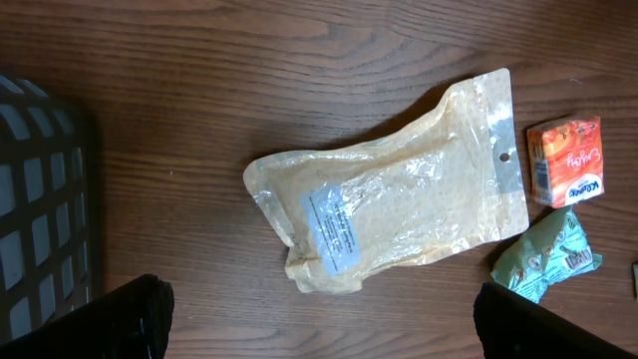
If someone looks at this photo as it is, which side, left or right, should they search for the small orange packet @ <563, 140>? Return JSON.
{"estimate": "right"}
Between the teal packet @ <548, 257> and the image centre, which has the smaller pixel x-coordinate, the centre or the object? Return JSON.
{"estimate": "the centre"}
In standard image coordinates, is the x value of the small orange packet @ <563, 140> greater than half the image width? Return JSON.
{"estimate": "yes"}
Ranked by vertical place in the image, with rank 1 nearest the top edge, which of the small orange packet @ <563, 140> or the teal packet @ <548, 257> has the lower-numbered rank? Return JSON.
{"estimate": "the small orange packet"}
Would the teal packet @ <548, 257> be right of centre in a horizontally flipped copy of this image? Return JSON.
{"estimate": "no"}
